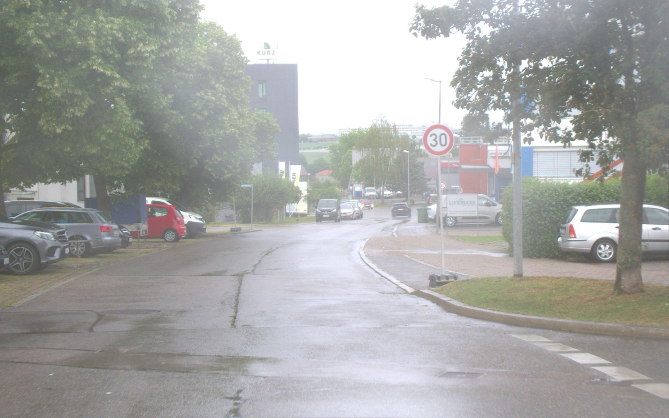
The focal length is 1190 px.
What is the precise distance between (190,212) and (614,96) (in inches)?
1489

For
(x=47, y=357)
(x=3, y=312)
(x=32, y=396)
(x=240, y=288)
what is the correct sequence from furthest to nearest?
(x=240, y=288) → (x=3, y=312) → (x=47, y=357) → (x=32, y=396)

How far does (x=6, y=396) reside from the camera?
9.28 m

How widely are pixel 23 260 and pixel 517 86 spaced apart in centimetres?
1307

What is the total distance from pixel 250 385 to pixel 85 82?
59.4 ft

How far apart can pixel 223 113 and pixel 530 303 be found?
26529mm

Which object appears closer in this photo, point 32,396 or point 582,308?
point 32,396

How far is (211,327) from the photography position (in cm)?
1461

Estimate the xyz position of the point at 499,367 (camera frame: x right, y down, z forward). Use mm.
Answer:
(1477, 1428, 10535)

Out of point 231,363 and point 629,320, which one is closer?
point 231,363

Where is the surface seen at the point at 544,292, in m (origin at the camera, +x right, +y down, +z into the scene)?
(3.19, 1.31, 17.97)

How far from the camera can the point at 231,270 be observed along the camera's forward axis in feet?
91.7

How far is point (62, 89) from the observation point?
86.1 ft

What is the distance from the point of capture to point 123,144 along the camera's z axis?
108 feet

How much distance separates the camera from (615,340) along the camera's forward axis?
13.0 m

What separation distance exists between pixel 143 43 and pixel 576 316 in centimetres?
1518

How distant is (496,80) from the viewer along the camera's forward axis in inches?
711

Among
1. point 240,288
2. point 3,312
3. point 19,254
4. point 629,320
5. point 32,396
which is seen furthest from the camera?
point 19,254

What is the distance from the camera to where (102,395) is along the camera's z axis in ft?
30.4

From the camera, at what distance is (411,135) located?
72.4ft

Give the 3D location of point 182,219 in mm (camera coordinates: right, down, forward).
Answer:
(-5965, 572, 47587)

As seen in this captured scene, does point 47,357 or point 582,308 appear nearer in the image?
point 47,357

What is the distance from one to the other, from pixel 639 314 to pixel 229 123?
29276 millimetres
